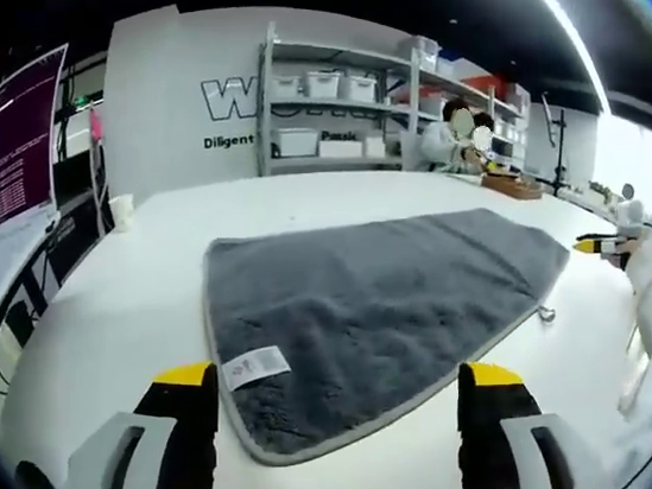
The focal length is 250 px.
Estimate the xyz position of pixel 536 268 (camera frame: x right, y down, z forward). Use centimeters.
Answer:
(36.1, 3.7, 32.0)

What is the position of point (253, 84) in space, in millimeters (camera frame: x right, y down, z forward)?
(-777, -1691, 2197)

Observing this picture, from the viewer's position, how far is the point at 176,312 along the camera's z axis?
0.803ft

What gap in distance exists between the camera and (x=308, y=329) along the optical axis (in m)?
0.226

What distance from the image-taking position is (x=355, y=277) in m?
0.310

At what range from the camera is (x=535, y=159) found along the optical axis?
156.52 inches

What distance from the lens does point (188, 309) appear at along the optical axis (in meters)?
0.251

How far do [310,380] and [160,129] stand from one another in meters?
2.767

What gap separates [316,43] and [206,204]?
201.1 centimetres

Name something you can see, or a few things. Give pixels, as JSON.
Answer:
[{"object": "white bench", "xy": [107, 317]}]

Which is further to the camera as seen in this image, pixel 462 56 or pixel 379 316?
pixel 462 56

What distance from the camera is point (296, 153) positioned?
2.327 m

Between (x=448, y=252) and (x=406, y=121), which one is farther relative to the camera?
(x=406, y=121)

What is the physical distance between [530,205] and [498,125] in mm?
3349

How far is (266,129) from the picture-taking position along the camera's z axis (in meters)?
1.927

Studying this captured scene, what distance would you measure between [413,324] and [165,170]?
108.41 inches

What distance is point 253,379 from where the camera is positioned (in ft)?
0.560

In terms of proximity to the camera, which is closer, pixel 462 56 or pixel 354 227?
pixel 354 227
